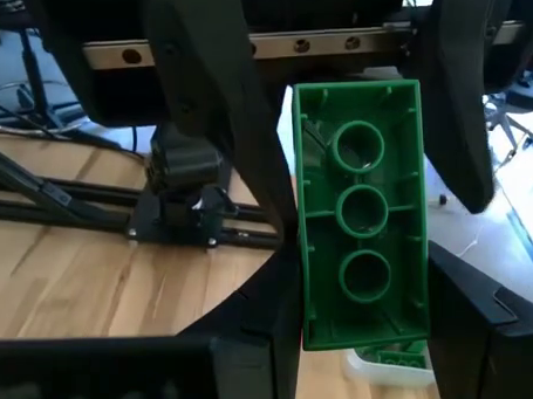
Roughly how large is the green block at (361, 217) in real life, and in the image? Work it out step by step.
Physical span ≈ 6.9 cm
Opposite edges: (355, 82), (367, 346)
Span in pixels = √((367 − 355)² + (346 − 82)²) = 264 px
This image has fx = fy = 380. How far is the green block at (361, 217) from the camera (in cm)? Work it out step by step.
Depth = focal length × physical span ÷ span in pixels = 380 × 6.9 ÷ 264 = 9.9 cm
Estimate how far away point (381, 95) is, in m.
0.103
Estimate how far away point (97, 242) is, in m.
0.517
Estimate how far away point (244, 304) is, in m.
0.069
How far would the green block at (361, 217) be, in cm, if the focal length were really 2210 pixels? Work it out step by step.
Depth = focal length × physical span ÷ span in pixels = 2210 × 6.9 ÷ 264 = 57.8 cm
